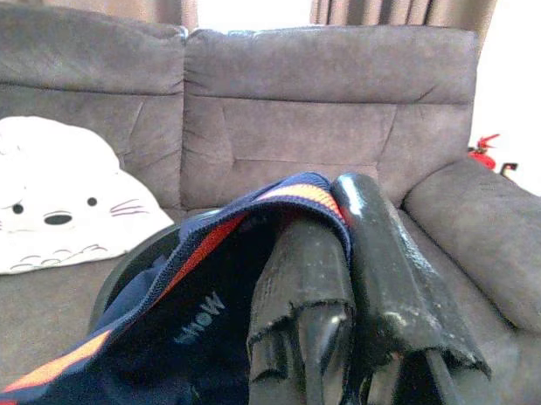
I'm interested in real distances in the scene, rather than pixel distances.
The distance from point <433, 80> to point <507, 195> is 39 cm.
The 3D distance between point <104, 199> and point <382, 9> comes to 109 cm.
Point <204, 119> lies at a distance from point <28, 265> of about 56 cm.
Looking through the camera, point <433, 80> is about 102 cm away.
